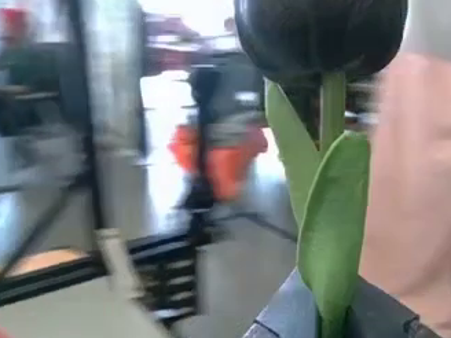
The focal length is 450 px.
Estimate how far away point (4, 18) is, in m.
3.238
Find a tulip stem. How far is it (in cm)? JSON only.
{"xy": [332, 124], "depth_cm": 9.8}
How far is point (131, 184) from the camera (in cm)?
381.1
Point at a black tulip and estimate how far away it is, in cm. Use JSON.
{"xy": [321, 11], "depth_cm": 9.0}
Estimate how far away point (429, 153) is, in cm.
210.0
